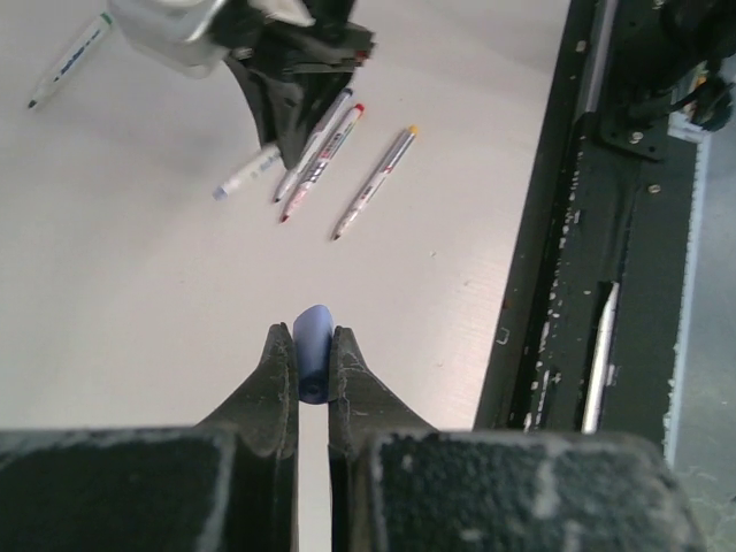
Could you estimate how far the spot at pixel x=82, y=373 is from the camera? Answer in a sentence.
Its depth is about 35.5 centimetres.
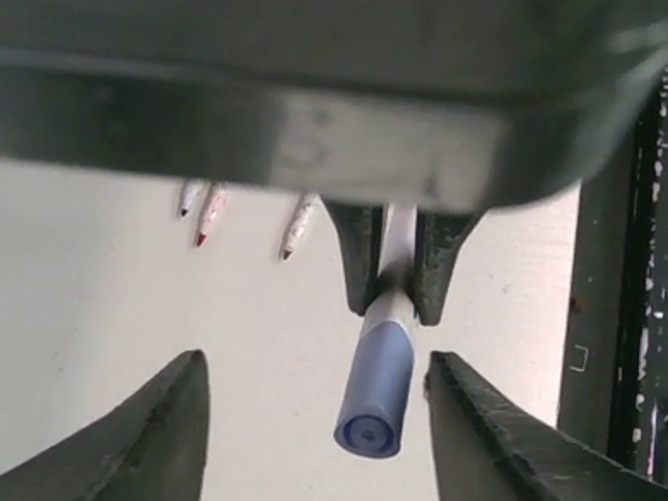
Could you estimate how far the spot at pixel x=292, y=418 is from the camera? Answer in a sentence.
Its depth is about 37.7 centimetres.
